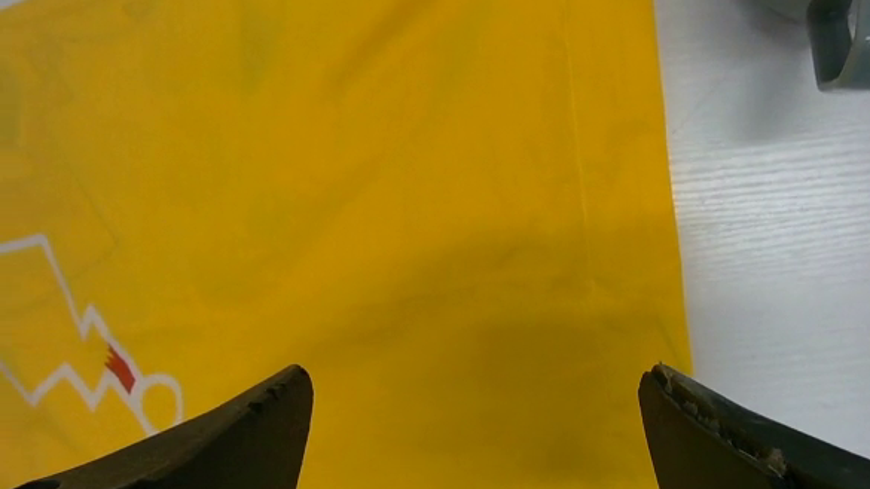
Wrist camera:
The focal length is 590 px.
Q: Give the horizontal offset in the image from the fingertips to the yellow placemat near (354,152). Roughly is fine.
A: 63 mm left
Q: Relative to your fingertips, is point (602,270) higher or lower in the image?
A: Higher
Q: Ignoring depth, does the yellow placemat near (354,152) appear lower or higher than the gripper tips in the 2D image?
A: Higher
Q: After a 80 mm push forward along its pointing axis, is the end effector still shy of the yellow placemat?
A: Yes
